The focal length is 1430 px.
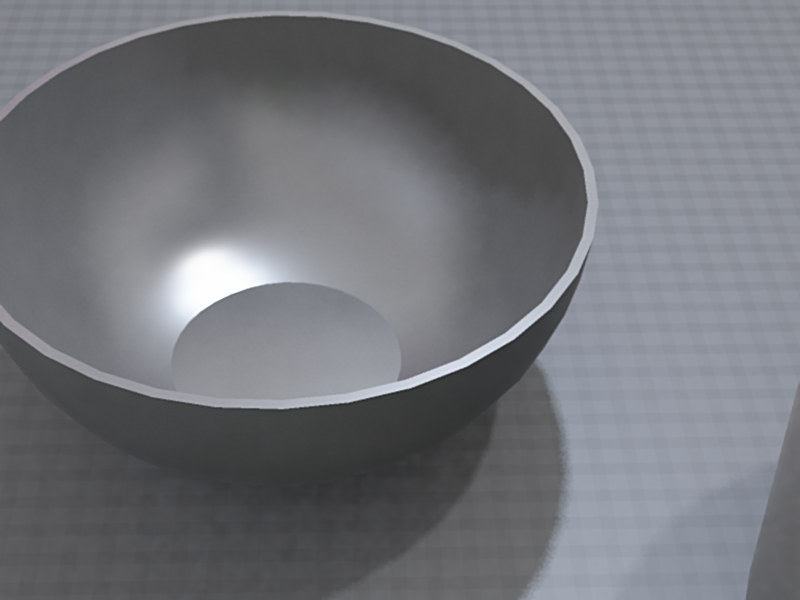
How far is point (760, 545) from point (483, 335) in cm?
11.5

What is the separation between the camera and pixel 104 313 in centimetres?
46.8

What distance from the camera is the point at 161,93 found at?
0.49 meters

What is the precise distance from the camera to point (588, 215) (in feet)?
1.35

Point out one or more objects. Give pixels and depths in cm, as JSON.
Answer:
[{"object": "bowl", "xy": [285, 241], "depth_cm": 50.6}]

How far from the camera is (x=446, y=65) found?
1.577 ft

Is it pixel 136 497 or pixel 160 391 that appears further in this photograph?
pixel 136 497

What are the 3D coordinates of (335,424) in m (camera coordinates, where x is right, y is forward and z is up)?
(-0.016, 0.360, -0.031)

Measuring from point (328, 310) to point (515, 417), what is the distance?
76 mm

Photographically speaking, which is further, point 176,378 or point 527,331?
point 176,378

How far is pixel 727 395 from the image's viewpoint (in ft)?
1.54

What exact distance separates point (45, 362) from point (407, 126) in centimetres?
17.8

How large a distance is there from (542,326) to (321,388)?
0.10 meters

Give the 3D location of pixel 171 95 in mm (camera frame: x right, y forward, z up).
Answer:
(-78, 491, 70)

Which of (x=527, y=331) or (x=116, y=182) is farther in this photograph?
(x=116, y=182)

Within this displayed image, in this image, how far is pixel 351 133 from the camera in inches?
19.84

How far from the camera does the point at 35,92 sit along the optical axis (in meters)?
0.45

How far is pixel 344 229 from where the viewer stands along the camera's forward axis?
0.51 m
